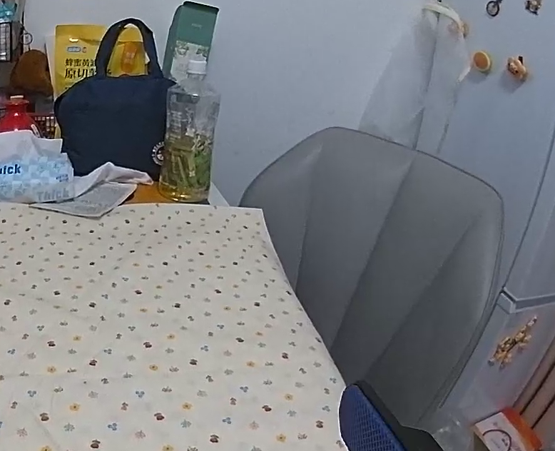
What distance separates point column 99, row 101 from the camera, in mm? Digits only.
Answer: 685
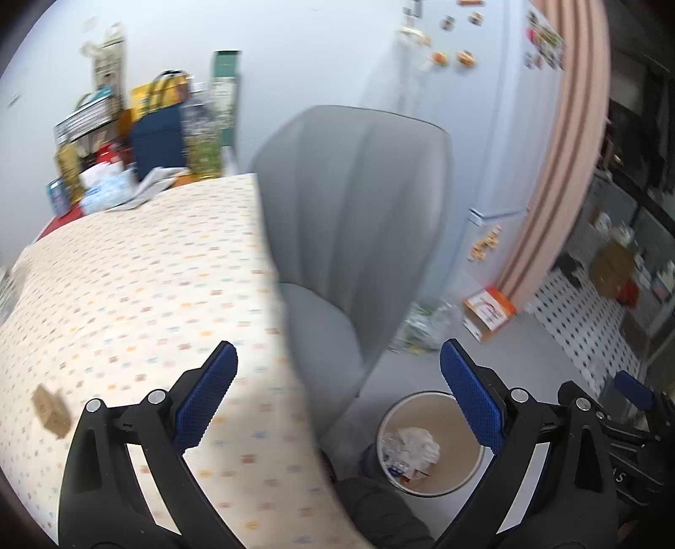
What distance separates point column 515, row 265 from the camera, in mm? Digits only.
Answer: 1109
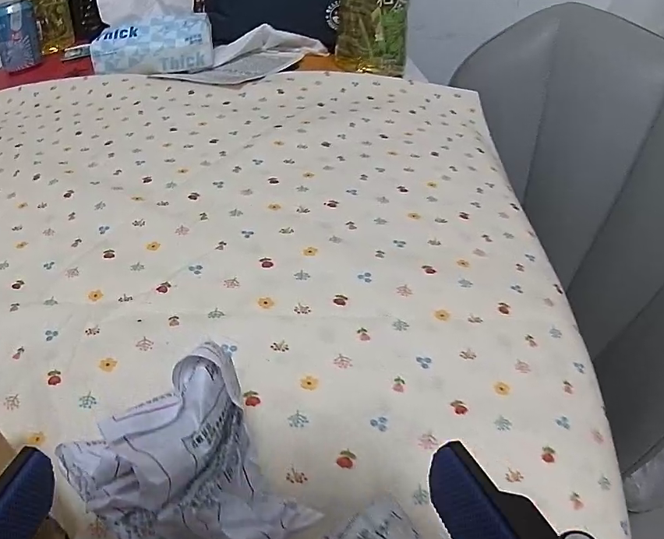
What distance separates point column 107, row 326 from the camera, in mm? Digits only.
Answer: 210
